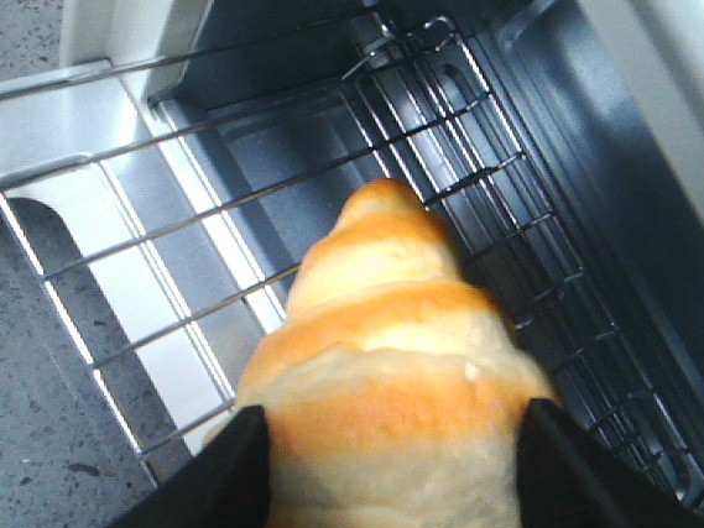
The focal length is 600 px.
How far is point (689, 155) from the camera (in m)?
0.086
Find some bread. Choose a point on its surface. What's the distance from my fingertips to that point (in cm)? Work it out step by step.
Where the fingertips would meet: pixel (404, 448), depth ≈ 11.7 cm
Bread: pixel (394, 386), depth ≈ 11.1 cm
Forward = object depth − fingertip depth = 11.1 − 11.7 = -0.6 cm
Right of the fingertips ≈ -0.2 cm
Down from the fingertips ≈ -1.3 cm
Straight-line distance = √(forward² + right² + down²) = √((-0.6)² + (-0.2)² + (-1.3)²) = 1.4 cm
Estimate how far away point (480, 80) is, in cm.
27.8
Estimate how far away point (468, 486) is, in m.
0.107
